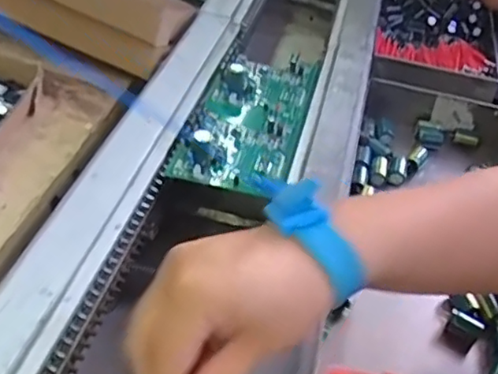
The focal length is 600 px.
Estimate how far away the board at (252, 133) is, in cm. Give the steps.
Edge pixels: (293, 54), (249, 194)
Real size ≈ 13.4 cm
Apparent size = √((293 − 249)² + (194 − 54)²) = 147 px
Depth = focal length × real size / apparent size = 600 × 13.4 / 147 = 54.7 cm
